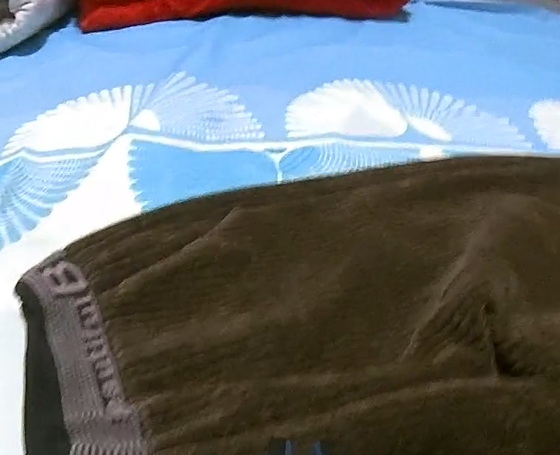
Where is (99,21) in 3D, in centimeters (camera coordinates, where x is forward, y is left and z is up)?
(77.5, 29.2, 34.7)

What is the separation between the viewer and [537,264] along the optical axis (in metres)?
0.337

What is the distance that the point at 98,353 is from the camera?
26.9 cm

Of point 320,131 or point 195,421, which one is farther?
point 320,131

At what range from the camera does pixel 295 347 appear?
0.285 m

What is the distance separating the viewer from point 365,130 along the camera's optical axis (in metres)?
0.531

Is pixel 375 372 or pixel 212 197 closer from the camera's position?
pixel 375 372

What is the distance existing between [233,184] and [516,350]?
26.9cm

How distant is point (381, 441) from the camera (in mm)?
230

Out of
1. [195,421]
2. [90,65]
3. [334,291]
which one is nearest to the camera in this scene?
[195,421]

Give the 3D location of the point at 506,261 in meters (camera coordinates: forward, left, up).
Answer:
(0.323, -0.149, -0.018)

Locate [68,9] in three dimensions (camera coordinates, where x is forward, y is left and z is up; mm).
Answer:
(792, 359, 387)

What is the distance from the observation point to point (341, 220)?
0.384 metres

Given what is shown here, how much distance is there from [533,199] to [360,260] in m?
0.180

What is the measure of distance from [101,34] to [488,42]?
643mm

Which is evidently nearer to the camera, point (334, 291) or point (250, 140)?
point (334, 291)

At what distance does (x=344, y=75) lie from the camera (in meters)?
0.643

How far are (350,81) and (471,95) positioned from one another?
15.8 centimetres

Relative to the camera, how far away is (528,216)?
1.253 ft

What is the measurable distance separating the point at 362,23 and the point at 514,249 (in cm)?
62.2

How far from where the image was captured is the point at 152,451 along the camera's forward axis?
0.723ft

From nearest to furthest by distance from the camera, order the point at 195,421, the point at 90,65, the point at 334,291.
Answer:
the point at 195,421 → the point at 334,291 → the point at 90,65

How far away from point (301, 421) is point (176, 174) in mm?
274
